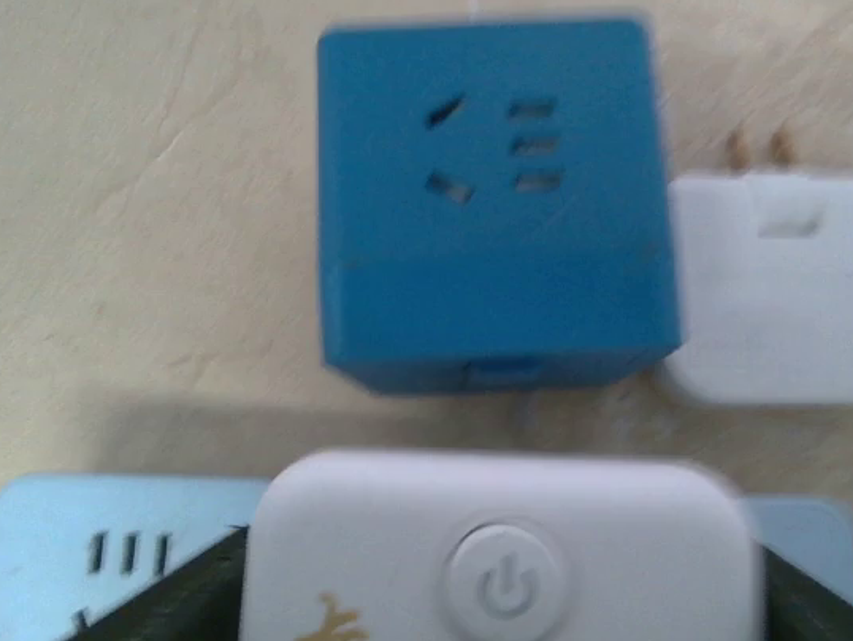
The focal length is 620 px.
> If the camera may only move in a straight line, which of the white adapter seen at [806, 272] or the blue cube socket seen at [495, 249] is the longer trip to bump?
Options: the white adapter | the blue cube socket
the white adapter
> Suppose a radar at the camera lens pinged once. Would the echo off the white adapter seen at [806, 272] arrive after the echo off the blue cube socket seen at [495, 249]?
Options: yes | no
yes
> Looking at this photo directly, which side of the picture is the white adapter seen at [806, 272] on, left or right?
Options: left | right
right
> Placing cropped thumbnails of the blue cube socket seen at [495, 249] and the white adapter seen at [806, 272] side by side in their original left-to-right order, which would be at the left end, the blue cube socket seen at [495, 249] or the white adapter seen at [806, 272]?
Options: the blue cube socket | the white adapter
the blue cube socket
